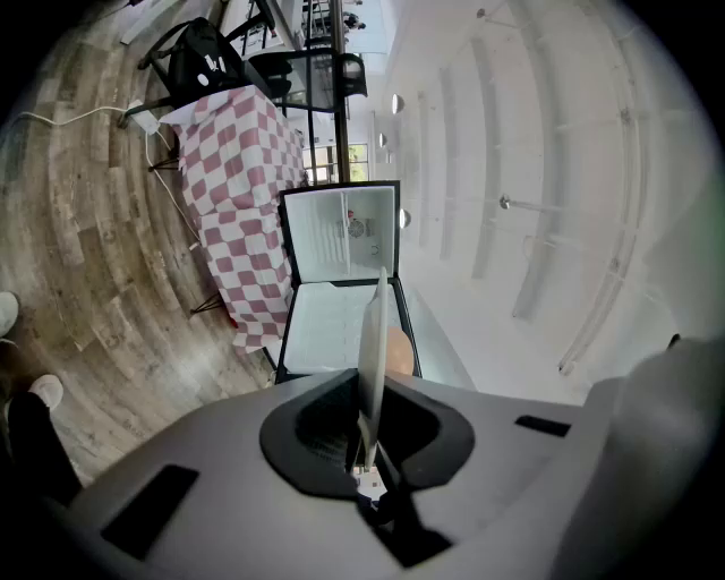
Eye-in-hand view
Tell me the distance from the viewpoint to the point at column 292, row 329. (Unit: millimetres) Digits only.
546
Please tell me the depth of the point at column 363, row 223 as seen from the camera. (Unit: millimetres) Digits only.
826
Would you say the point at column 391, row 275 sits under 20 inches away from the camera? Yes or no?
no
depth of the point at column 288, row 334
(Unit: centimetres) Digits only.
52.3
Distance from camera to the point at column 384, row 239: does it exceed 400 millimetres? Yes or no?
yes
